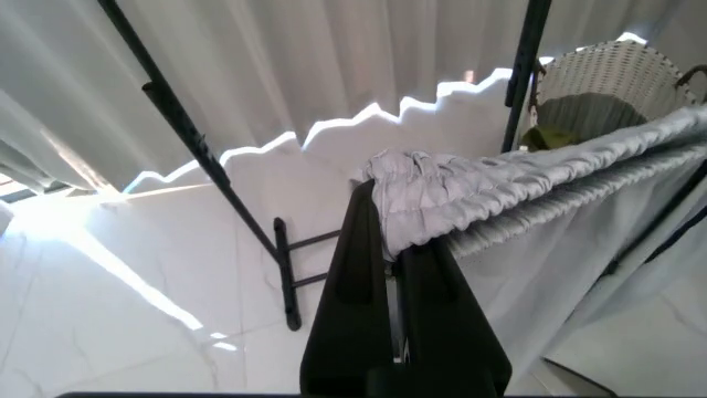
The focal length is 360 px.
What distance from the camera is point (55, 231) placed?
143.3cm

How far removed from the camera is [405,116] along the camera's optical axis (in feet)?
5.01

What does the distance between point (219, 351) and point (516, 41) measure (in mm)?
1581

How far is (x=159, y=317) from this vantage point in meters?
1.15

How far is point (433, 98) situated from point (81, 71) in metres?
1.28

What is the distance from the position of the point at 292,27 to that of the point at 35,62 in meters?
0.80

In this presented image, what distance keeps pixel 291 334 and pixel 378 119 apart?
36.79 inches

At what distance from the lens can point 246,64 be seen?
126.4 cm

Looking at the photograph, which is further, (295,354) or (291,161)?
(291,161)

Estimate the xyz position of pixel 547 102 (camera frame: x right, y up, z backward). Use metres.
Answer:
(0.565, 0.287, -1.027)

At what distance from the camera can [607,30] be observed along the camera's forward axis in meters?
1.51

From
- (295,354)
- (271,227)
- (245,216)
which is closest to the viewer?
(245,216)

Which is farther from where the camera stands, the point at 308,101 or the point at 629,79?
the point at 308,101

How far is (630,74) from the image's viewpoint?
0.95m

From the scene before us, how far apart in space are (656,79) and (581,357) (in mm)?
724

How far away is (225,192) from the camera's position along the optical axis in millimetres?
813

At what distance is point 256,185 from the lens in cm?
142.9

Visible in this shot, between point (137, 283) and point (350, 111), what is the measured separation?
104.3cm

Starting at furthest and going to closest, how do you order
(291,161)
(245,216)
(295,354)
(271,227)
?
(291,161) → (271,227) → (295,354) → (245,216)

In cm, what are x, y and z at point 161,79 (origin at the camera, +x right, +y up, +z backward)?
(-32.9, 21.1, -60.9)

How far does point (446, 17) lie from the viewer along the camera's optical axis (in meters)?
1.28

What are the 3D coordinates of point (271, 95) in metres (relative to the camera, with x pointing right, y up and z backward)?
(-0.313, 0.407, -1.372)
